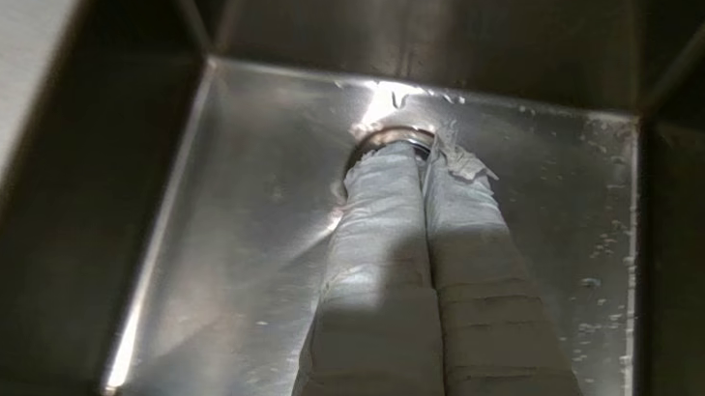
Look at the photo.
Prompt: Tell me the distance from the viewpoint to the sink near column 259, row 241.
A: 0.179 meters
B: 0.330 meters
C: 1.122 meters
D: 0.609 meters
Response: D

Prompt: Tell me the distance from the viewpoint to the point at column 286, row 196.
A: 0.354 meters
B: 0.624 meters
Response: B

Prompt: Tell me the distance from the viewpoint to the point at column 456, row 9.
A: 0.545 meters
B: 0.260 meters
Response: A

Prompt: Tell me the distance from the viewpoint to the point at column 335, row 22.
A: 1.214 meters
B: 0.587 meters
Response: B

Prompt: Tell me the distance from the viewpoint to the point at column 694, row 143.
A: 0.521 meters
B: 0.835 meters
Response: A

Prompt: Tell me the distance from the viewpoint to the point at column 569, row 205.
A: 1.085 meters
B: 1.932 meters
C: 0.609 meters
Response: C

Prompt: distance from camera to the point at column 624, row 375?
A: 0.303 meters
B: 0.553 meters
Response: B

